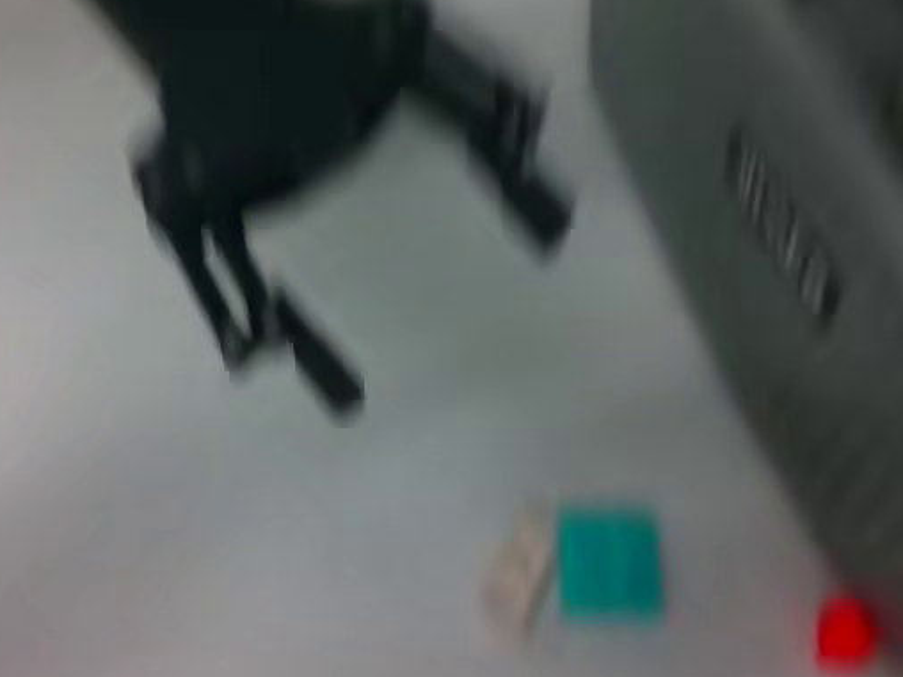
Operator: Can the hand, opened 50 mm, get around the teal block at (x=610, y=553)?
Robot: Yes.
